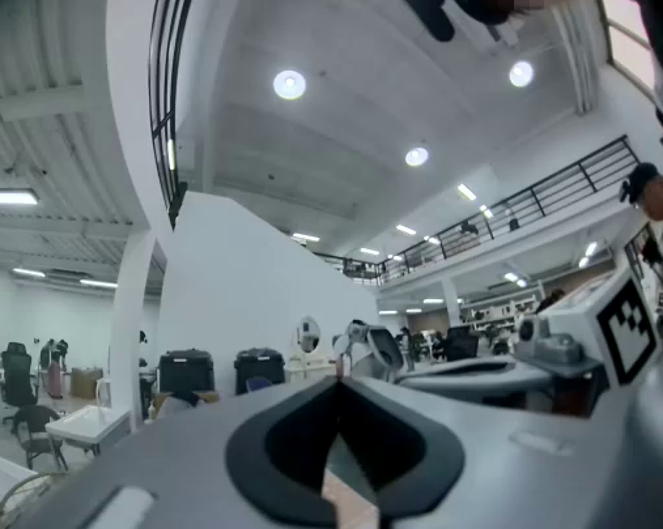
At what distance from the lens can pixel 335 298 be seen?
12.396 feet

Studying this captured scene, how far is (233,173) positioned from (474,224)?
23.812ft

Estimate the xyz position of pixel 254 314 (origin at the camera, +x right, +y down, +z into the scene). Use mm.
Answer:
(-1169, 739, 2797)

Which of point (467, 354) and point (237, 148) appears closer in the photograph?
point (467, 354)

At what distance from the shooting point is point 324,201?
7310 millimetres

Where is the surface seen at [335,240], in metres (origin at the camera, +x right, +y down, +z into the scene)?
(0.183, -1.113, 9.213)

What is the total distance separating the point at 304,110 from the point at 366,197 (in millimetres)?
3894

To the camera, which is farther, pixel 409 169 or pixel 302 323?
pixel 409 169

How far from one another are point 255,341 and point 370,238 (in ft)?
21.262

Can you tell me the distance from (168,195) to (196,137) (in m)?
1.802

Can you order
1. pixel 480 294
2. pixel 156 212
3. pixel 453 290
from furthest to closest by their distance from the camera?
pixel 480 294 → pixel 453 290 → pixel 156 212

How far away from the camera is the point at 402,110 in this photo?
13.159ft

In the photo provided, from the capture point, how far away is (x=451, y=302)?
4.452 metres

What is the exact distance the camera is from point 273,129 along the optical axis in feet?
14.654

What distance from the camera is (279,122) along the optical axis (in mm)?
4276

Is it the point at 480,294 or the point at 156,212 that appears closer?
the point at 156,212

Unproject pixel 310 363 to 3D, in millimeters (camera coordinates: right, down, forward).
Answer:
(-341, 1596, 2916)

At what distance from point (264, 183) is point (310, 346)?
5.430m

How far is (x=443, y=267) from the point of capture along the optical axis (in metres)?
4.787

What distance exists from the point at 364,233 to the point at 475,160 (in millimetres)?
4887

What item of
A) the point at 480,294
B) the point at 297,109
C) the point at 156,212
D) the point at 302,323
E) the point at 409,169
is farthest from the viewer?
the point at 480,294

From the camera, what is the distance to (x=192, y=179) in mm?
4814

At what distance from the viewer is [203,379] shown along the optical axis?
5.300ft
